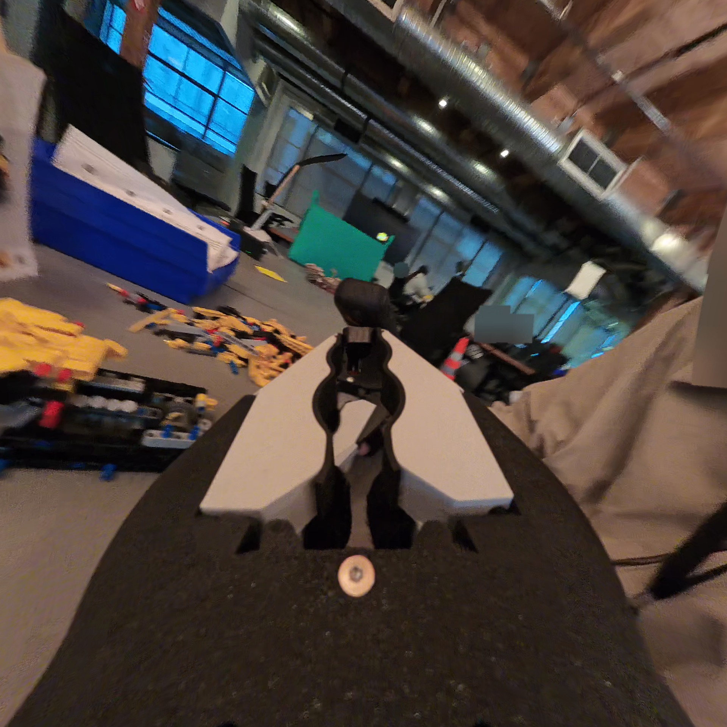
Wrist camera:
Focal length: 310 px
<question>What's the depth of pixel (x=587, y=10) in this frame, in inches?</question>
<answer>99.4 inches</answer>
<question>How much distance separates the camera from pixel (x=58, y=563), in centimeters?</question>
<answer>14.8 centimeters</answer>
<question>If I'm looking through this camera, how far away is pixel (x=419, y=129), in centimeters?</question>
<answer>449.6 centimeters</answer>
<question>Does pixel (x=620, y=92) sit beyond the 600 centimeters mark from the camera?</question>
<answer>No</answer>
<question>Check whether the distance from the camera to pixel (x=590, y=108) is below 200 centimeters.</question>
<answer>No</answer>
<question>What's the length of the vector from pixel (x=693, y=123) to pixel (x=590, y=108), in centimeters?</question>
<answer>104.0 centimeters</answer>
